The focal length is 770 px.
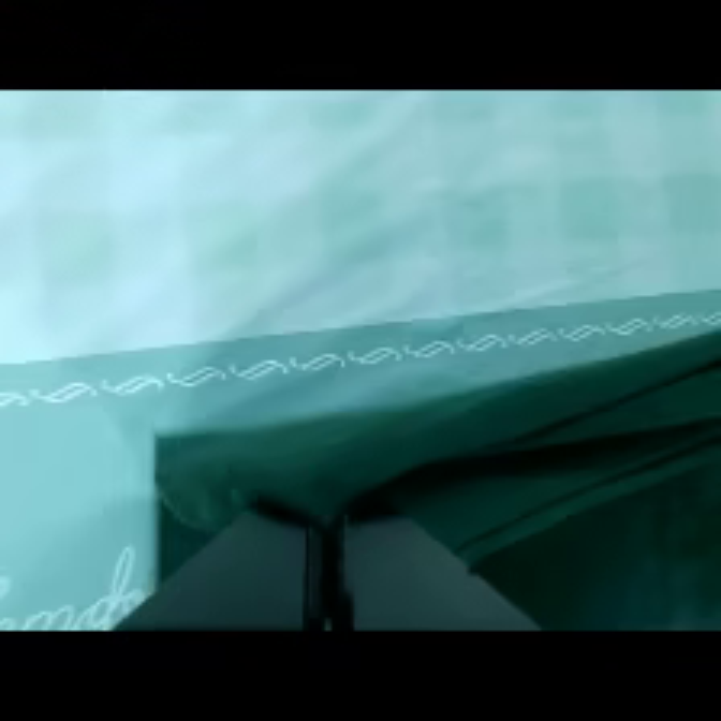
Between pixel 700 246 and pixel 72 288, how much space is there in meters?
0.392

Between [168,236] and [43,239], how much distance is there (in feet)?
0.213

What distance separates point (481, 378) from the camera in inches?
18.46

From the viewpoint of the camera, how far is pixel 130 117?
1.386 feet

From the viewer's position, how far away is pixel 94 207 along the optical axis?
1.361 feet

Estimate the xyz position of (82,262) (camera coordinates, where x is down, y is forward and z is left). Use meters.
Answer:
(-0.059, 0.412, 0.135)

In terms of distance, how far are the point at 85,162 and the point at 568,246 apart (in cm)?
29.0

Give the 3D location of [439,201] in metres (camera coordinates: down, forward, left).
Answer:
(-0.103, 0.463, -0.062)

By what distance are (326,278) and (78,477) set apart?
0.175m

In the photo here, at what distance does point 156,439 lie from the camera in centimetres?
42.1

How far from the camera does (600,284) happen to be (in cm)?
48.9

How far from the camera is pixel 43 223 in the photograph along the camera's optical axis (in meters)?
0.408

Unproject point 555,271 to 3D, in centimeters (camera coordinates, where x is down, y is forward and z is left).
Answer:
(-6.3, 48.1, -13.6)

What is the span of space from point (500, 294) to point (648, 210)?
0.387 feet

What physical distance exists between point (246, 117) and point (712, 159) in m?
0.306

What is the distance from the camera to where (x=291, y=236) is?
1.447 feet

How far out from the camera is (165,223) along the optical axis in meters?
0.424

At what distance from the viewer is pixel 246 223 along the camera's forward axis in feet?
1.427
